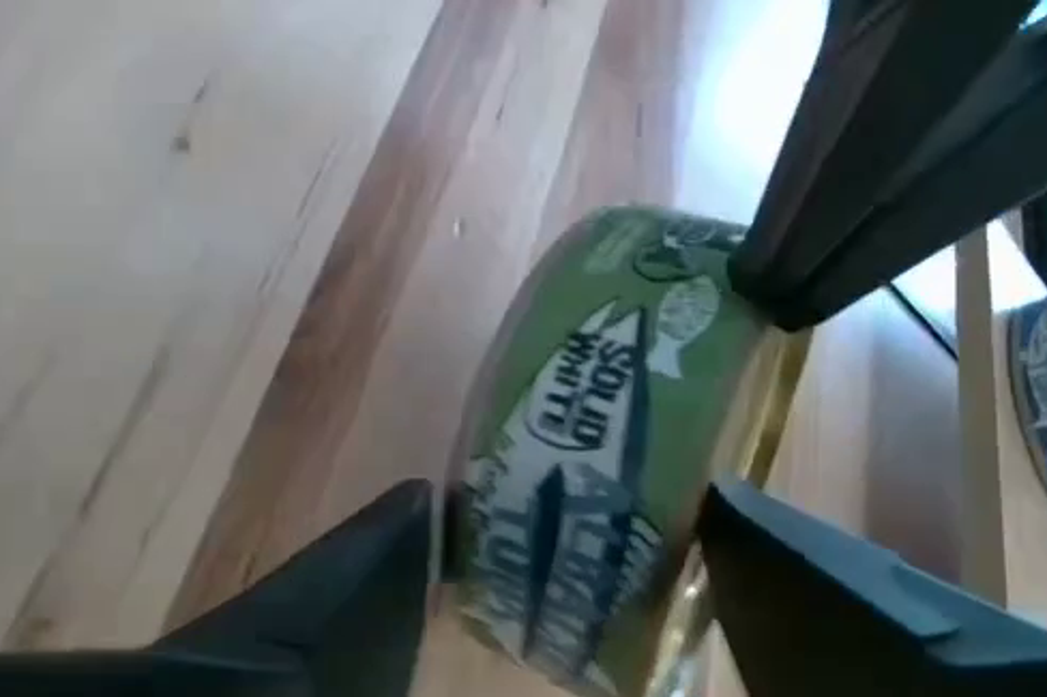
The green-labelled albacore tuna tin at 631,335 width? Something like 3.4 centimeters.
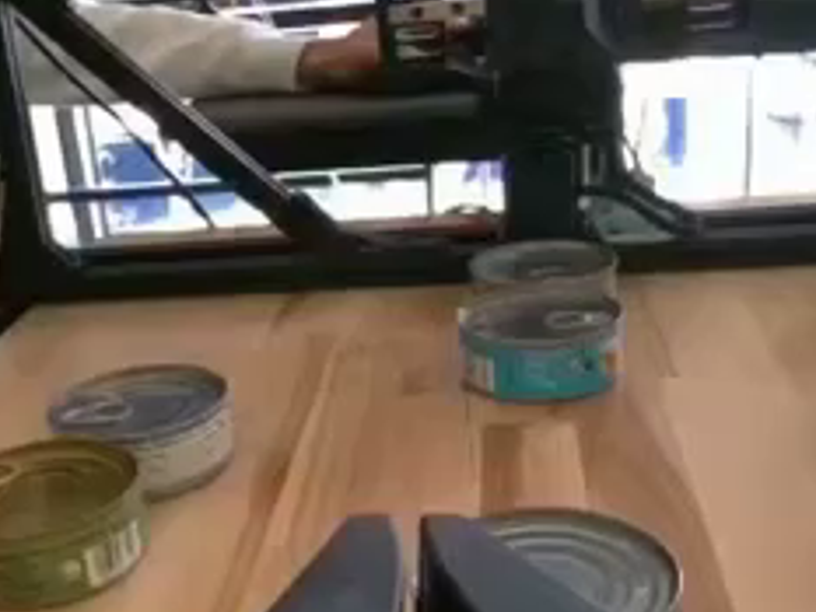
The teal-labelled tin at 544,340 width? Something like 7.6 centimeters.
